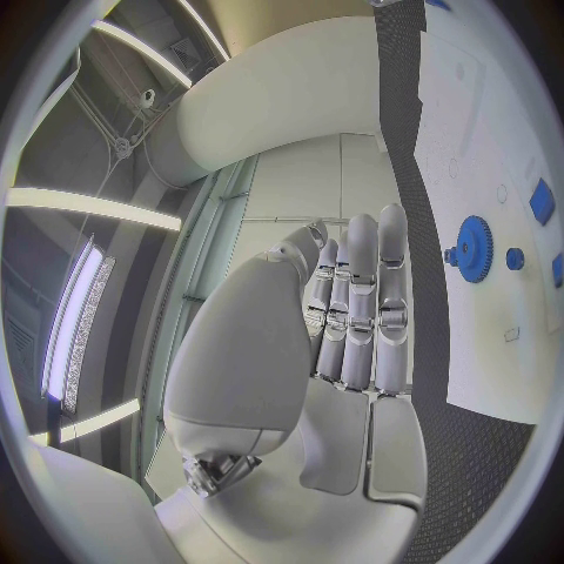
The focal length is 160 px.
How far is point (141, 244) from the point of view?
1.368 meters

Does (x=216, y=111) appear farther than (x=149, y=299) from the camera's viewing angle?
No

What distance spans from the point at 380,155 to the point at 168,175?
2327mm

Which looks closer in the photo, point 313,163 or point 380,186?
point 380,186

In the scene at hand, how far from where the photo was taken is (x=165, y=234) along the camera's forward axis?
1.599m

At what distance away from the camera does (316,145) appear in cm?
147.9

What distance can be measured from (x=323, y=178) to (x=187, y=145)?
4.471 feet

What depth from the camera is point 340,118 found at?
873 millimetres

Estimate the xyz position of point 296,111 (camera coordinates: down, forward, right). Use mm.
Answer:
(-981, 896, 84)

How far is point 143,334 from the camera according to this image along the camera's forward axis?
4.231ft

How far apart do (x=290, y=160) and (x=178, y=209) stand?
4.816 ft

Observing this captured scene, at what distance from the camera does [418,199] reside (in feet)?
0.811

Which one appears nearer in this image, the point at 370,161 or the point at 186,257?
the point at 370,161

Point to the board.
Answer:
(494, 153)

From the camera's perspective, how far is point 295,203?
1.421m

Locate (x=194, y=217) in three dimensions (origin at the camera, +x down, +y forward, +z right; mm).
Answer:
(-653, 1773, -1137)

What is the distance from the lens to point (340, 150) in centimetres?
138.0

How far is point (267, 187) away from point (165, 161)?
1.217 m

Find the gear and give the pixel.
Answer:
(474, 248)
